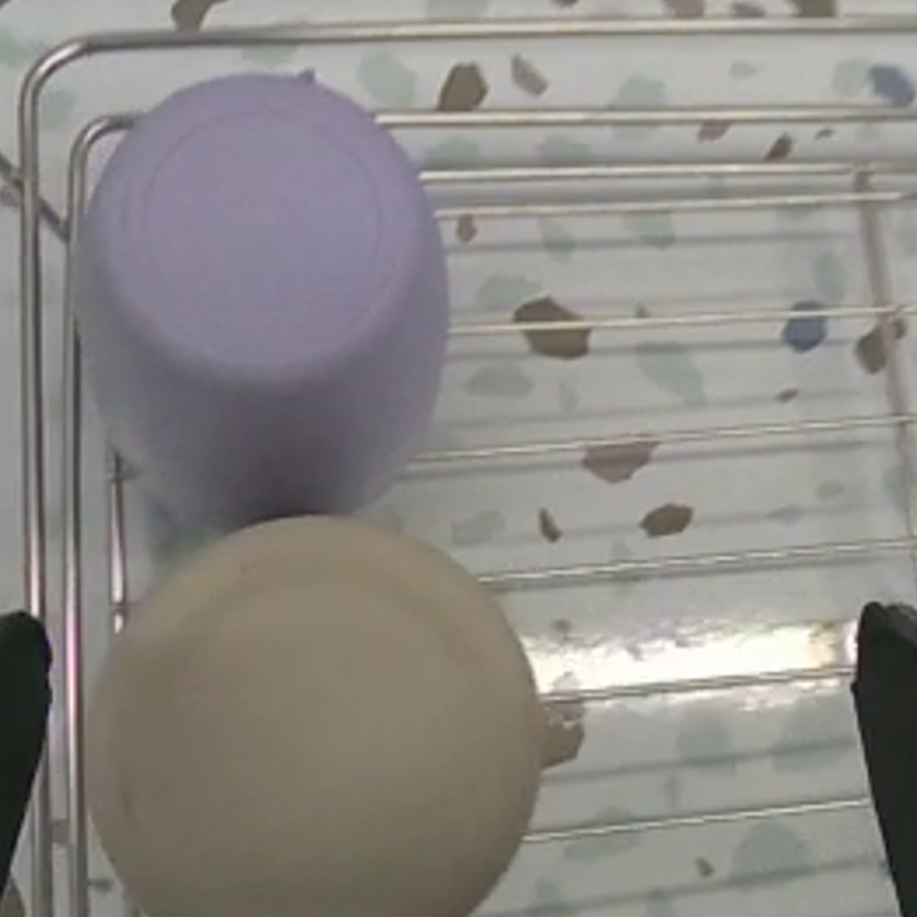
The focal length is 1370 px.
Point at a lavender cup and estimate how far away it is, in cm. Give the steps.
Position in the image: (267, 274)
Endpoints: (83, 326), (446, 269)
Apparent size = √((446 − 83)² + (326 − 269)²) = 367 px
True size ≈ 5.9 cm
Distance = focal length × true size / apparent size = 1370 × 5.9 / 367 = 22.0 cm
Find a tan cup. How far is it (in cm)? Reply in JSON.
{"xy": [323, 750], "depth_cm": 17.8}
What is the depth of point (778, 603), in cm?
35.7
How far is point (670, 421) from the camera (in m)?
0.363
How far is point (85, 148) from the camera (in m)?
0.349
